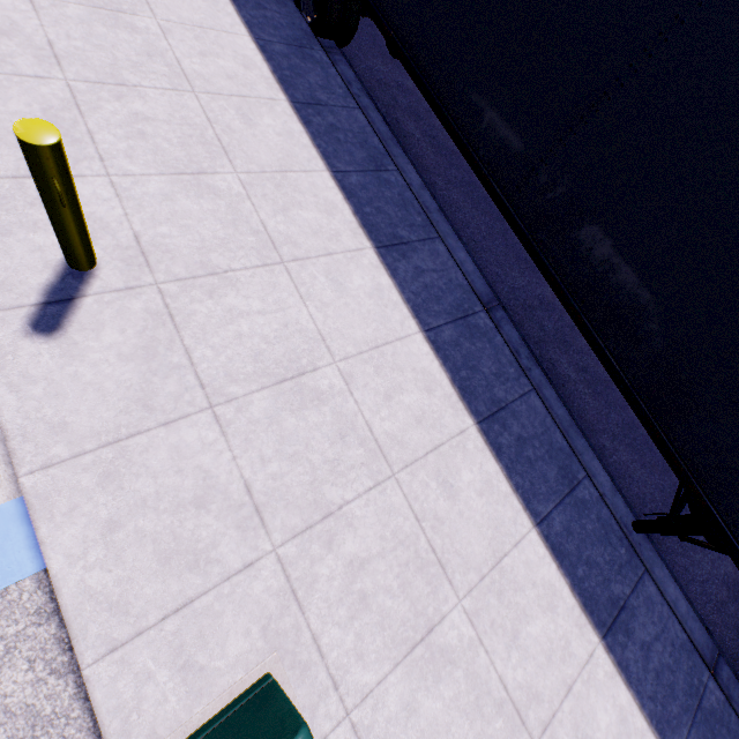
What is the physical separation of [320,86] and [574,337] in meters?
5.69

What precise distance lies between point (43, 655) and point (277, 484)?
1.68 m

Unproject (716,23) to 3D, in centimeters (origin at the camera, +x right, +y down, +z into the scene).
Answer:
(259, -258, 276)

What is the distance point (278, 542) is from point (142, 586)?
92 cm

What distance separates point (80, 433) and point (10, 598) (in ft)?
3.41

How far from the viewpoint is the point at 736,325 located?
319 centimetres

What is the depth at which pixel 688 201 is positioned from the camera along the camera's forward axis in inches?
125

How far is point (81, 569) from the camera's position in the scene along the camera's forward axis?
93.5 inches

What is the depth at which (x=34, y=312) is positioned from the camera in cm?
283

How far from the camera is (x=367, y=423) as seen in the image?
12.0 ft

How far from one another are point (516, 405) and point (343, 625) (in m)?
3.12

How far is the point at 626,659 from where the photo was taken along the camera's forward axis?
386 centimetres

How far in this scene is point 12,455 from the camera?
8.04ft

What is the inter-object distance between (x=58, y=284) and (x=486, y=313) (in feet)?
15.3

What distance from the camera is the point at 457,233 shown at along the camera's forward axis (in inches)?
233

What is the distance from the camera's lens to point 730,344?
128 inches

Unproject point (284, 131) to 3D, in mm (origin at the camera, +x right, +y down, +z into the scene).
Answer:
(-1113, -3126, 4844)

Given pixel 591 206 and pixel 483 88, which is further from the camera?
pixel 483 88

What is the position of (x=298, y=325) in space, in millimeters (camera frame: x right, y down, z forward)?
(-725, -454, 3773)

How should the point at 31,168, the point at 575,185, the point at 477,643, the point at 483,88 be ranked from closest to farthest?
1. the point at 31,168
2. the point at 477,643
3. the point at 575,185
4. the point at 483,88

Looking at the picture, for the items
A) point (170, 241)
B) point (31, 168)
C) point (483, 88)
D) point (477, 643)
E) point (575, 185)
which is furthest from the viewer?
point (483, 88)

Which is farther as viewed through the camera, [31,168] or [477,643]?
[477,643]

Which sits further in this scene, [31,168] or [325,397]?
[325,397]
